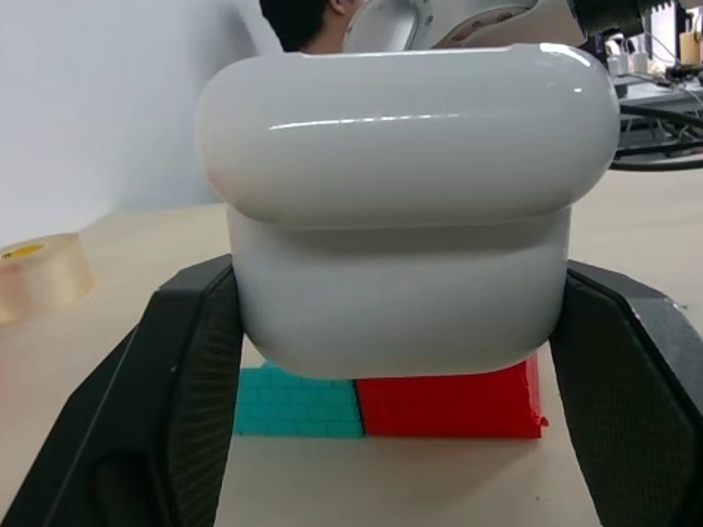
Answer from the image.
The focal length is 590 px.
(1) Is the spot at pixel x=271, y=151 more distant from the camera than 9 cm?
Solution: no
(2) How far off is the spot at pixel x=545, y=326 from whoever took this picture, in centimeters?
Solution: 8.8
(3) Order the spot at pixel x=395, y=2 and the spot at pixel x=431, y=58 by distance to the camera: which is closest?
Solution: spot at pixel x=431, y=58
